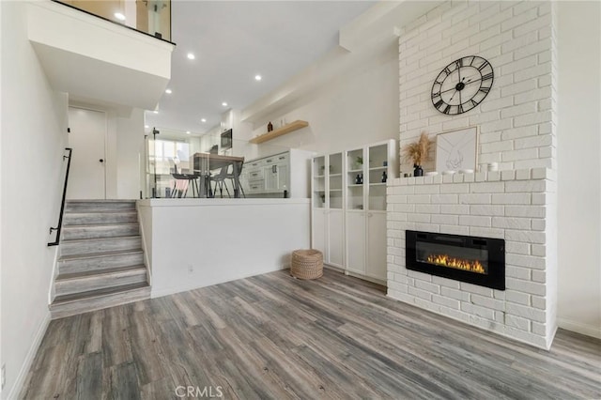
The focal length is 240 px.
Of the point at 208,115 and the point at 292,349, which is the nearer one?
the point at 292,349

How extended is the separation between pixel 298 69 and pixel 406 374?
5119 mm

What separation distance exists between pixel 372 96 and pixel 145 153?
163 inches

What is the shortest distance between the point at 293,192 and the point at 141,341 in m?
3.19

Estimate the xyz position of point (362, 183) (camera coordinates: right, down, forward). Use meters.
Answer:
(0.99, -0.26, 3.88)

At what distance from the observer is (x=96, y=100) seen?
5.28 meters

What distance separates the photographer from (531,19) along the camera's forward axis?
7.58 feet

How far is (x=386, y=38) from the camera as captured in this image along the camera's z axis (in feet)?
11.3

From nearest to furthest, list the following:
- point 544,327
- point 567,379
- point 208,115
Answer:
1. point 567,379
2. point 544,327
3. point 208,115

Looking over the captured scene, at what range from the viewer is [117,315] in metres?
2.69

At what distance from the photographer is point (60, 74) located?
2600 millimetres

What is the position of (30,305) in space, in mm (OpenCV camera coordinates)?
(-2209, 864, 2004)

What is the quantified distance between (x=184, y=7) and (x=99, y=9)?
49.0 inches

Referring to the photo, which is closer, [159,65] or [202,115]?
[159,65]

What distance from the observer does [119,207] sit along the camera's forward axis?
4262 mm

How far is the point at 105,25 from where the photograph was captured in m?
2.41

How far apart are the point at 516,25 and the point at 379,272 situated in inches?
124

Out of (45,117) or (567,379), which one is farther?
(45,117)

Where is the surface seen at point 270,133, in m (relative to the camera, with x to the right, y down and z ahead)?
(-0.72, -1.62, 6.00)

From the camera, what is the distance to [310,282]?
12.1ft

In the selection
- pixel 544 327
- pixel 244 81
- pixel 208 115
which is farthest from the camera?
pixel 208 115

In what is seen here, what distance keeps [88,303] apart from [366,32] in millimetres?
4937

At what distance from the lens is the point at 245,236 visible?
3.99 meters
